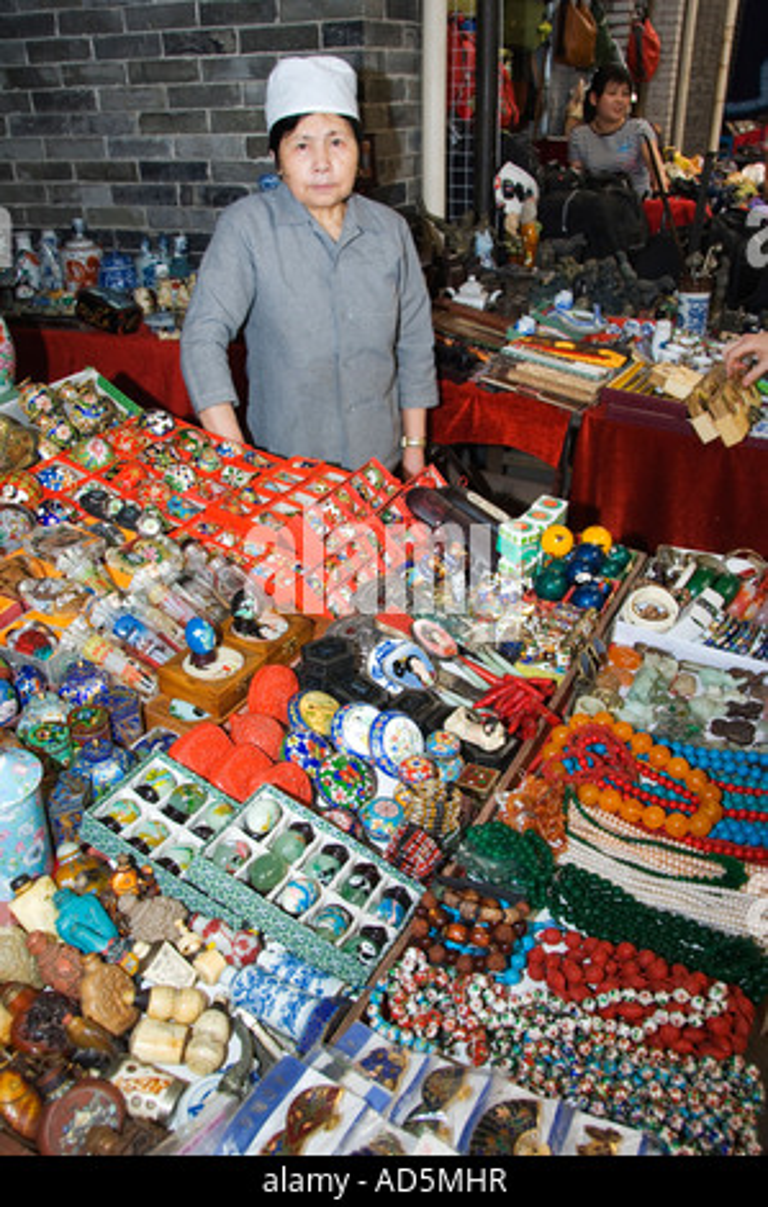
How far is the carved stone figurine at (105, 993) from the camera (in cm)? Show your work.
Edges: (108, 962), (109, 1034)
Physical size ≈ 11.1 cm
Apparent size = sqrt((109 - 108)^2 + (1034 - 962)^2) = 72 px
Focal length ≈ 860 px
Depth = focal length * physical size / apparent size = 860 * 11.1 / 72 = 132.6 cm
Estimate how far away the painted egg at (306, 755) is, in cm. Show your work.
Edges: (285, 736), (325, 760)
Physical size ≈ 9.1 cm
Apparent size = sqrt((325 - 285)^2 + (760 - 736)^2) = 47 px
Depth = focal length * physical size / apparent size = 860 * 9.1 / 47 = 166.5 cm
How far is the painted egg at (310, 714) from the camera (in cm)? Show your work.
Edges: (288, 705), (334, 717)
Physical size ≈ 9.6 cm
Apparent size = sqrt((334 - 288)^2 + (717 - 705)^2) = 48 px
Depth = focal length * physical size / apparent size = 860 * 9.6 / 48 = 172.0 cm
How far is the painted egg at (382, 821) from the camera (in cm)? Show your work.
Edges: (382, 796), (382, 844)
Physical size ≈ 9.0 cm
Apparent size = 844 - 796 = 48 px
Depth = focal length * physical size / apparent size = 860 * 9.0 / 48 = 161.2 cm
